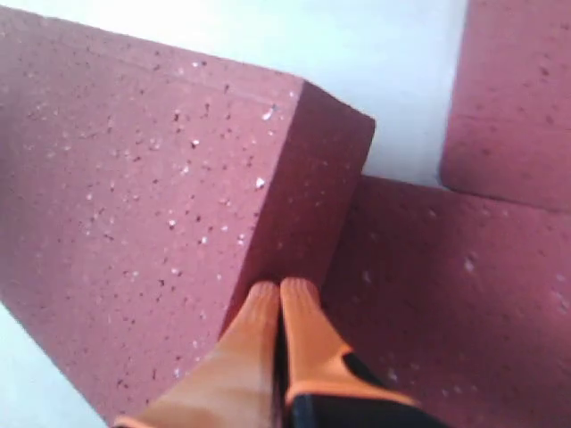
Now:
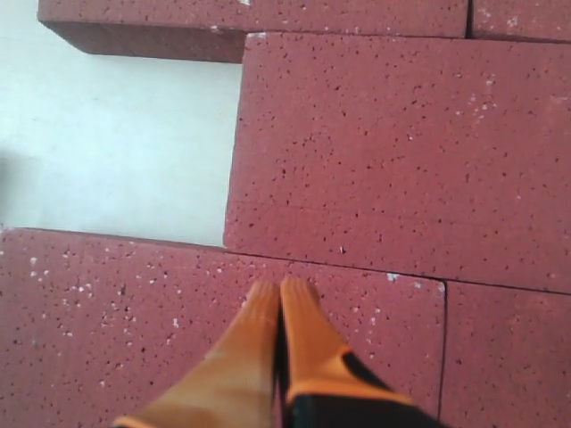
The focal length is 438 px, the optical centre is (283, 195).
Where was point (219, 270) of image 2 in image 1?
[433, 214]
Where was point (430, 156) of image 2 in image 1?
out of view
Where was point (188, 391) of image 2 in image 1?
on the gripper
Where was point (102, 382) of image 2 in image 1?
hidden
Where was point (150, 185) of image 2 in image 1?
hidden
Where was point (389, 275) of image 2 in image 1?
out of view
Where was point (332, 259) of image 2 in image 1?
out of view
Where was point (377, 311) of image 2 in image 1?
out of view
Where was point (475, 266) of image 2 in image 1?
out of view
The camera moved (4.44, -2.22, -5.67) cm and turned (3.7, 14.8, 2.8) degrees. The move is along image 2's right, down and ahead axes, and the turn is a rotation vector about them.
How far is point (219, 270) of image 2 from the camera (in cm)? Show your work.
Same point in image 1: (433, 214)
Lens distortion: small
With the camera's turn undone = (433, 214) rotated by (-3.7, -14.8, -2.8) degrees = (316, 237)
Disparity in x = 316 - 219 = 97 px
Pixels from centre = 316 - 283 = 33 px
Depth = (focal length × move right - pixels from centre × move ahead) / disparity = (438 × 4.44 - 33 × (-5.67)) / 97 = (1944.72 - (-187.11)) / 97 = 2131.83 / 97 = 22.0 cm
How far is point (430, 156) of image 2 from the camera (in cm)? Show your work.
Same point in image 1: out of view, so can't triangulate
Estimated depth ≈ 21.6 cm
